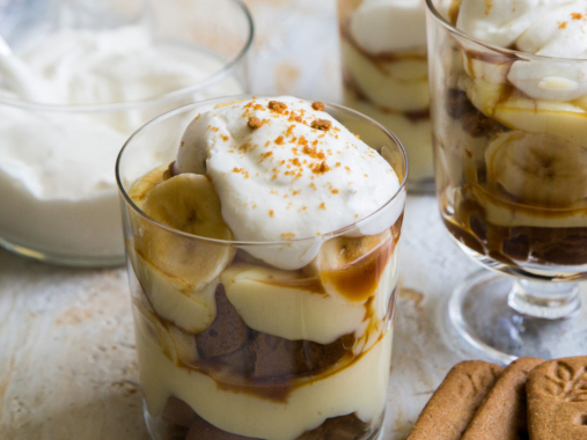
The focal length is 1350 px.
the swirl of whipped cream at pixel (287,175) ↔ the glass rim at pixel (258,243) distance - 2.3 centimetres
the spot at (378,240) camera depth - 38.1 centimetres
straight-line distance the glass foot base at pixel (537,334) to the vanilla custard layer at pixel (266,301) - 15.1 centimetres
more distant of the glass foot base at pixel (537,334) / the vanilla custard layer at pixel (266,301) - the glass foot base
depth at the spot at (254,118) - 38.8 centimetres
